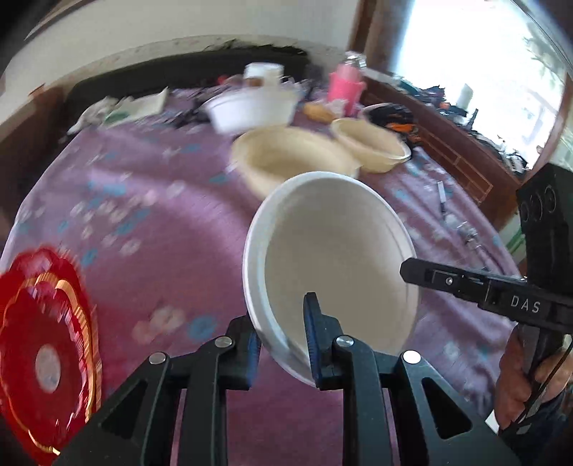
In this image, which is closer: the wide cream plastic bowl at [290, 158] or the purple flowered tablecloth at [150, 222]? Tell me briefly.
Answer: The nearer one is the purple flowered tablecloth.
the camera and the pink flask at [346, 88] less than 81cm apart? Write 1 for yes and 0 for no.
Answer: 1
distance from camera to the spot at pixel [292, 400]? Tell me briefly.
Answer: That's 12.6cm.
Give the depth of the round white foam bowl at [333, 265] relative to the camera. Tell me briefly.
Answer: It's 14.6cm away.
From this vantage point, how far off is the spot at pixel [203, 336]? Tell me briefly.
Answer: Approximately 14.7cm.
